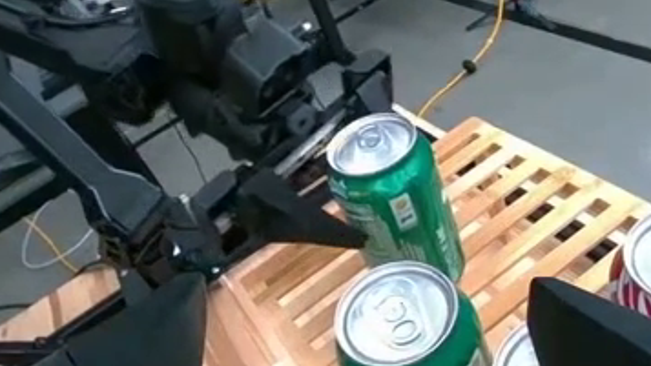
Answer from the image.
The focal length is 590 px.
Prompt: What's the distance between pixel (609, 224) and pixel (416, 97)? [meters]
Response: I'd say 2.09 m.

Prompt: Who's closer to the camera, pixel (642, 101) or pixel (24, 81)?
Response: The nearer one is pixel (24, 81).

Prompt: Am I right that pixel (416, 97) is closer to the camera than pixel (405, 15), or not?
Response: yes

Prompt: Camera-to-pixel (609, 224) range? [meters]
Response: It's about 0.40 m away.

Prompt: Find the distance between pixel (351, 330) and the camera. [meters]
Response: The camera is 0.25 m from pixel (351, 330).

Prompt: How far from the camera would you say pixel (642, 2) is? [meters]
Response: 2.36 m.

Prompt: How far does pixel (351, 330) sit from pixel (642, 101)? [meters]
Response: 2.02 m or so.

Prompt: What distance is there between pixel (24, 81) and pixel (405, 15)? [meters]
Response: Straight line: 2.61 m.

